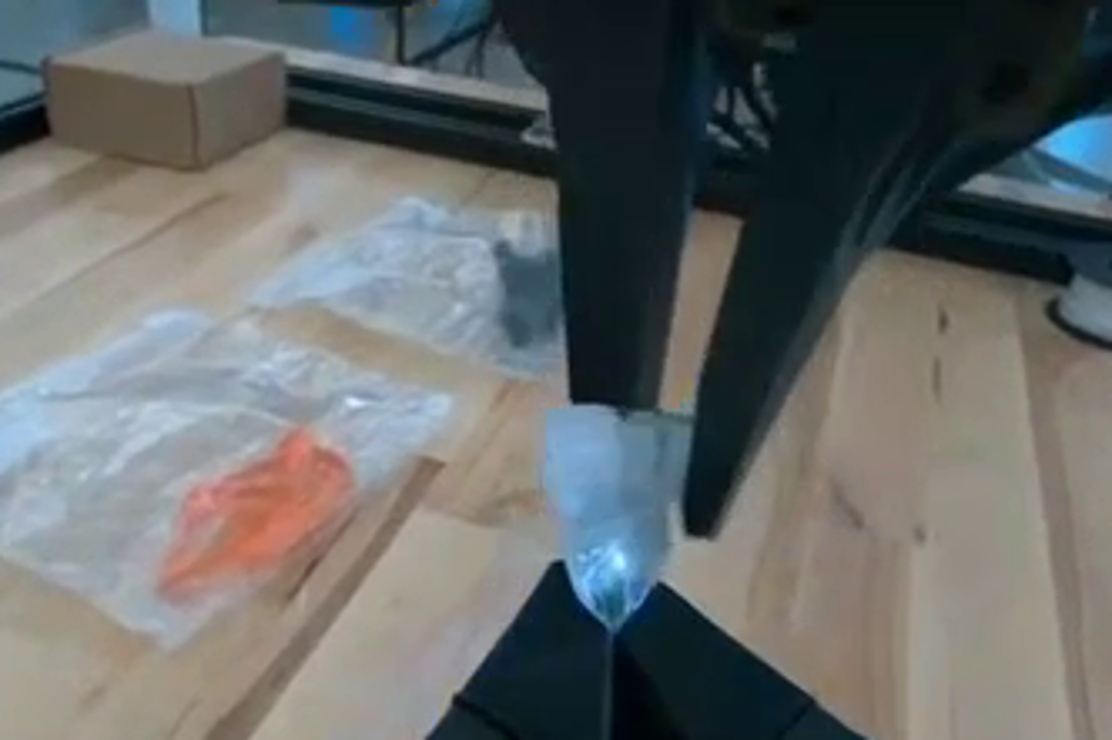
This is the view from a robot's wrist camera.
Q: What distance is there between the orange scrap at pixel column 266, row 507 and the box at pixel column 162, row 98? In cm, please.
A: About 35.2 cm apart.
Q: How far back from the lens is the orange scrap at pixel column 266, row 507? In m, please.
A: It's 0.375 m away.
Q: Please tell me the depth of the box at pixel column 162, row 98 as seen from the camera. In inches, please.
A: It's 24.6 in away.
